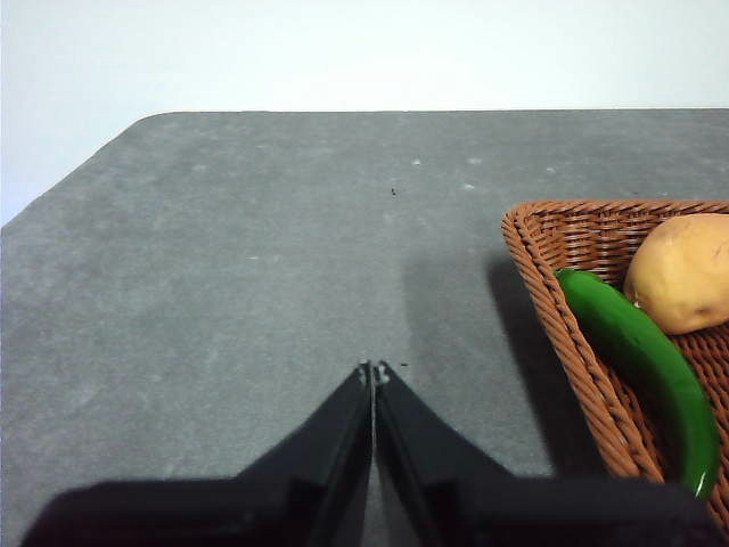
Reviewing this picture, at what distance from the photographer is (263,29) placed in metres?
0.665

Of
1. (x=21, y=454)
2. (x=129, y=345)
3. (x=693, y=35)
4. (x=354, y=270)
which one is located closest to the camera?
(x=21, y=454)

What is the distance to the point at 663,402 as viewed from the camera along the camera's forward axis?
24.2 cm

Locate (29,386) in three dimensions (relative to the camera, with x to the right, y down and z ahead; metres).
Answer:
(-0.192, 0.063, 0.289)

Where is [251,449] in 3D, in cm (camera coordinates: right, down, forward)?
(-6.0, 8.6, 25.5)

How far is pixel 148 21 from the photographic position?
65.6cm

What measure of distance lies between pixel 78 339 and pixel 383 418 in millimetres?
286

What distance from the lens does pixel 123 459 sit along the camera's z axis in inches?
9.84

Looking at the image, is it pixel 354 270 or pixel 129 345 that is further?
pixel 354 270

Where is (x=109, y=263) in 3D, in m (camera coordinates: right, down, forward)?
(-0.200, -0.008, 0.395)

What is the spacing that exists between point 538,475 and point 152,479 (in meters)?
0.180

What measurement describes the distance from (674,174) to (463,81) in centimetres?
30.4

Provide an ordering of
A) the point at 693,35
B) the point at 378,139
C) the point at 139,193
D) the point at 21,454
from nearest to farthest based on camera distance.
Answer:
1. the point at 21,454
2. the point at 139,193
3. the point at 378,139
4. the point at 693,35

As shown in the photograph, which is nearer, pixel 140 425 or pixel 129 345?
pixel 140 425

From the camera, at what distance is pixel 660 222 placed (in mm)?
344

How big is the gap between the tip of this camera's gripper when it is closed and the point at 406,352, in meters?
0.183

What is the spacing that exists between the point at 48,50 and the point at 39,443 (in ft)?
2.000

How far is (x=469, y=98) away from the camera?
2.382 feet

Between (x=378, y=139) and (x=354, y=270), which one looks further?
(x=378, y=139)

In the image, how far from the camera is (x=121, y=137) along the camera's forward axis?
654mm

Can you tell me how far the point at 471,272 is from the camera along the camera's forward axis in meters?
0.386

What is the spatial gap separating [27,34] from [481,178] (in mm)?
600

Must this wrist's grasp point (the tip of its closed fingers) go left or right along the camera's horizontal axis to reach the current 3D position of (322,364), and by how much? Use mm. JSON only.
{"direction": "left", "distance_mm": 29}

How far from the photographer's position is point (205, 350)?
0.315m

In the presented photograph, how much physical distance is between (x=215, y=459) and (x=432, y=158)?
1.378ft

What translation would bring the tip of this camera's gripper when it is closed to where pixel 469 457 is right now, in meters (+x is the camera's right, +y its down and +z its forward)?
(0.016, 0.003, -0.049)

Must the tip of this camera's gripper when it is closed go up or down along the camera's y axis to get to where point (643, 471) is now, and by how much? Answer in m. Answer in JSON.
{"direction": "down", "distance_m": 0.042}
